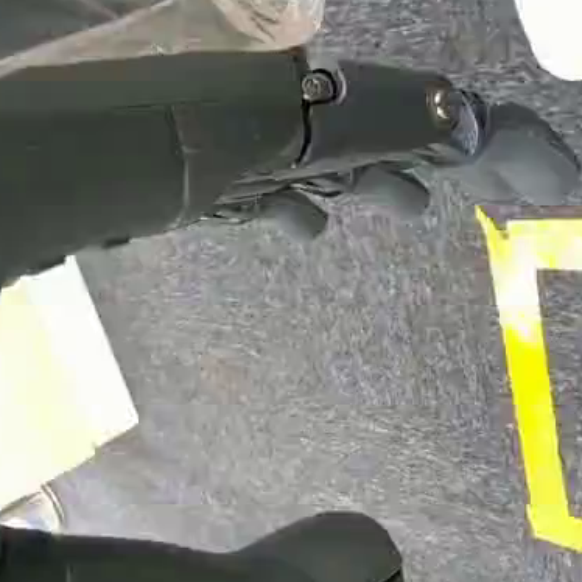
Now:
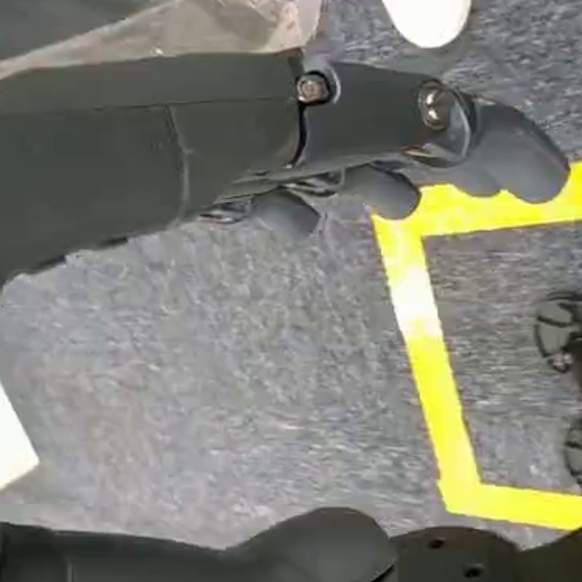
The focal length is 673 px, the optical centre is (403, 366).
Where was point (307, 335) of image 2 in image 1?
[407, 346]
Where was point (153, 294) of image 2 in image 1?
[259, 286]
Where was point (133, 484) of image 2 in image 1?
[224, 456]
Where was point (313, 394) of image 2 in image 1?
[408, 403]
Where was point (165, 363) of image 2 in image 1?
[265, 351]
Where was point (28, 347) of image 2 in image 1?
[138, 317]
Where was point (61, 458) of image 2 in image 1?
[161, 421]
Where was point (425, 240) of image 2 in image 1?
[540, 272]
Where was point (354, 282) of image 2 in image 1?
[460, 303]
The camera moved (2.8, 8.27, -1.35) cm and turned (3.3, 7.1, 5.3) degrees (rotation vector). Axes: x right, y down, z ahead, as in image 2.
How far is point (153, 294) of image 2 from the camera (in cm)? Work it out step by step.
Match in image 1: (259, 286)
Lens distortion: small
With the camera's turn undone = (259, 286) rotated by (-3.3, -7.1, -5.3) degrees = (165, 341)
Parallax in y = 341 - 294 = 47 px
Pixels from centre = 341 - 366 = -25 px
Depth = (focal length × move down - pixels from centre × move ahead) / parallax = (673 × 8.27 - (-25) × (-1.35)) / 47 = (5565.71 - 33.75) / 47 = 5531.96 / 47 = 117.7 cm
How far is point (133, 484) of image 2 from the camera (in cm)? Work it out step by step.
Match in image 1: (224, 456)
Lens distortion: small
With the camera's turn undone = (224, 456) rotated by (-3.3, -7.1, -5.3) degrees = (140, 521)
Parallax in y = 521 - 484 = 37 px
Pixels from centre = 521 - 366 = 155 px
Depth = (focal length × move down - pixels from centre × move ahead) / parallax = (673 × 8.27 - 155 × (-1.35)) / 37 = (5565.71 - (-209.25)) / 37 = 5774.96 / 37 = 156.1 cm
